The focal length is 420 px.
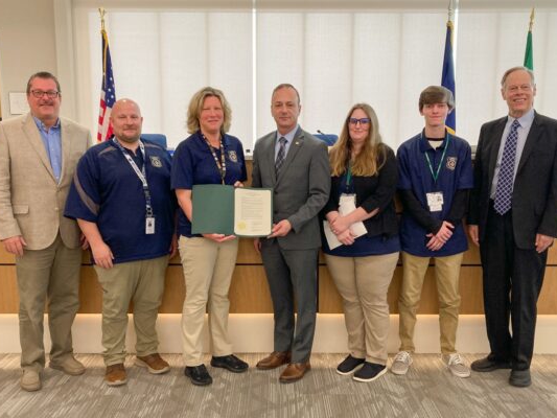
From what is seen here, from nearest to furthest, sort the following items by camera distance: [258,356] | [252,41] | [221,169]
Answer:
[221,169] < [258,356] < [252,41]

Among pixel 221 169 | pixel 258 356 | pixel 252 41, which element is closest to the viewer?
pixel 221 169

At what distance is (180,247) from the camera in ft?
7.85

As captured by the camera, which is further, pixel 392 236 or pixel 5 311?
pixel 5 311

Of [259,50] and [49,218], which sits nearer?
[49,218]

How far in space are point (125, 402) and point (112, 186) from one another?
3.78 feet

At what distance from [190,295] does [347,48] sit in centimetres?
430

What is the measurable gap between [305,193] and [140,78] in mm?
4224

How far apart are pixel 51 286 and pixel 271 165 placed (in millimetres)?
1491

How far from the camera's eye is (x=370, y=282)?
236cm

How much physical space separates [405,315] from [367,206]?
80 cm

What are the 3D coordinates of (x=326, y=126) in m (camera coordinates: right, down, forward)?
(0.65, -1.11, 5.70)

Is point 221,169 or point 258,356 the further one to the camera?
point 258,356

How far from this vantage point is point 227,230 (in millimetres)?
2279

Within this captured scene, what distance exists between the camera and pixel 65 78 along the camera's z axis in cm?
548

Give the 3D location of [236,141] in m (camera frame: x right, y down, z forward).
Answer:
(-0.24, -0.39, 2.46)

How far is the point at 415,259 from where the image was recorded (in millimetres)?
2477

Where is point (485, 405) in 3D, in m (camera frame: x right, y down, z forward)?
(1.08, 1.03, 2.18)

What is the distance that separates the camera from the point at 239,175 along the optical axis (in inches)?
95.3

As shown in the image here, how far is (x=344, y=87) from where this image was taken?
5.60 metres

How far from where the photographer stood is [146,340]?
8.48 ft

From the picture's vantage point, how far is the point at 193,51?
555 cm

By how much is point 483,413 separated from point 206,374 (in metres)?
1.48
